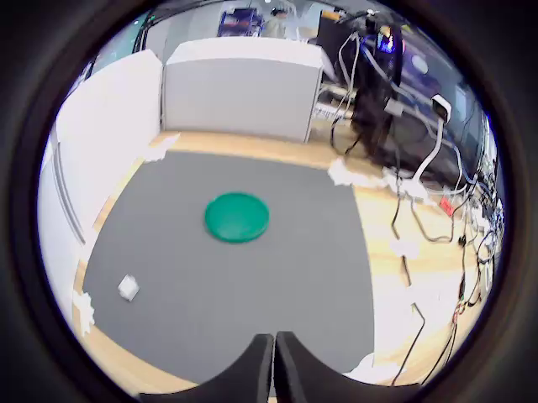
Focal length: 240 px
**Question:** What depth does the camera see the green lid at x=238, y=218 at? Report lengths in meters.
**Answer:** 0.312

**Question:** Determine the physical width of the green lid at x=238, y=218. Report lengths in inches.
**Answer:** 3.4

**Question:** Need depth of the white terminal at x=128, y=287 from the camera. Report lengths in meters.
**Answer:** 0.197

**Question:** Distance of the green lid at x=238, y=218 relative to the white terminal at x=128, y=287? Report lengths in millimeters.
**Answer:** 181

